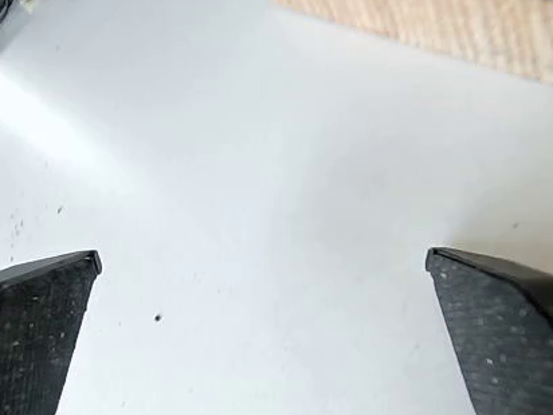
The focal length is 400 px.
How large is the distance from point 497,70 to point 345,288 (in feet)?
0.266

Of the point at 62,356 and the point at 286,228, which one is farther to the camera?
the point at 286,228

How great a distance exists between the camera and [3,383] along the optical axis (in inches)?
2.41

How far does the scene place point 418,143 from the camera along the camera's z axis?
0.129 meters

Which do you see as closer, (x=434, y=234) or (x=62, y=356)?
(x=62, y=356)

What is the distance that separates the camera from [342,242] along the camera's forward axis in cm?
12.3

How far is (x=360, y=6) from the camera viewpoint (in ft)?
0.546

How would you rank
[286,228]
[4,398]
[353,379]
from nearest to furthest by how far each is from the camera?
1. [4,398]
2. [353,379]
3. [286,228]

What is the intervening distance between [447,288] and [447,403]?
0.025 meters

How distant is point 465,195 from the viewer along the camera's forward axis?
0.372 ft

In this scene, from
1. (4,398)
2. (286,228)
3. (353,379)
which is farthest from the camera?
(286,228)

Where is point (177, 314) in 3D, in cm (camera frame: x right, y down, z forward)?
(-3.5, 3.8, 13.9)

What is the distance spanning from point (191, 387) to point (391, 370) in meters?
0.061

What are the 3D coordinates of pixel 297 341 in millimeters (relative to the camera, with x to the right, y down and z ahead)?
(6, 38, 114)

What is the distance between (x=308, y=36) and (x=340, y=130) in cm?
6.0

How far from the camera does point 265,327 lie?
0.121m

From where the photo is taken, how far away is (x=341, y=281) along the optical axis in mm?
117

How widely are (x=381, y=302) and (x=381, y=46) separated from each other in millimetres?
101

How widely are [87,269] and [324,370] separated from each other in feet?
0.216

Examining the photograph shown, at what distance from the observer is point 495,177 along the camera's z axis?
0.112 meters

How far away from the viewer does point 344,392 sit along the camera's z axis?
3.96 inches

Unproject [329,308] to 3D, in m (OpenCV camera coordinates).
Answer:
(0.015, 0.029, 0.115)

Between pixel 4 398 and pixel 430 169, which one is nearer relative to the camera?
pixel 4 398
